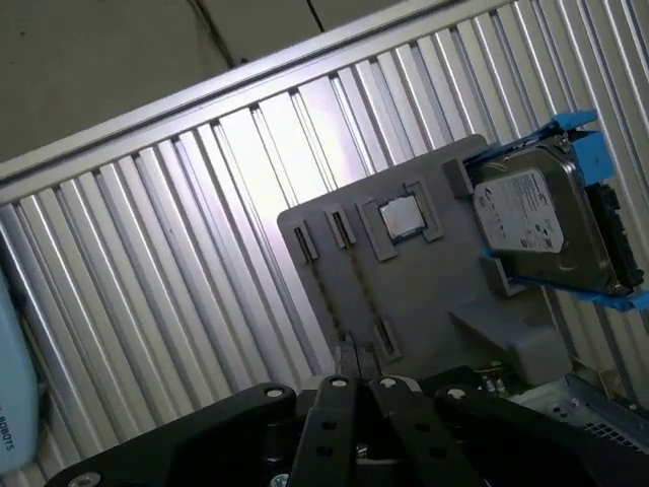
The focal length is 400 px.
**Estimate the camera's range to point [276, 282].**
Around 0.377 m.

**From the camera, how far is point [470, 52]?**
Roughly 0.367 m from the viewpoint.

**How far does the camera sit from the thin dark strip at [367, 300]?**
The thin dark strip at [367, 300] sits about 0.369 m away.

**Please report the distance between the lens and point [148, 294].**
That's 0.374 m.

**How far is point [297, 423] away from the thin dark strip at [367, 300]?**
Close to 0.261 m.

**I'd like the distance from the camera to point [170, 366].**
0.377 m, roughly.

**Point [470, 52] and point [170, 366]: distance?**
The distance is about 0.405 m.

